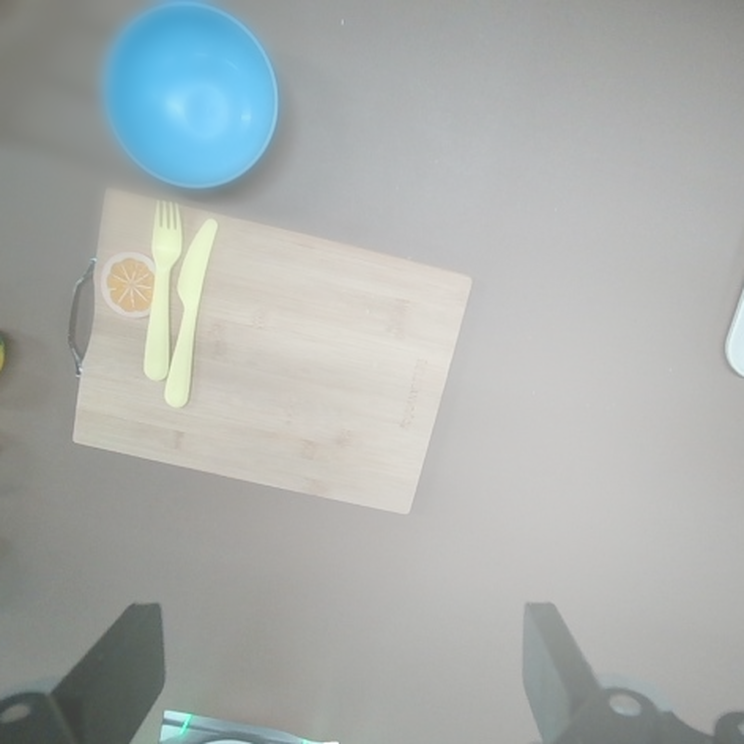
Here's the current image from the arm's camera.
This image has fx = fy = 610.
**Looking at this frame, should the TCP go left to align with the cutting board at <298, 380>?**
yes

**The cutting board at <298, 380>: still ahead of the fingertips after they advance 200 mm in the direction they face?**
yes

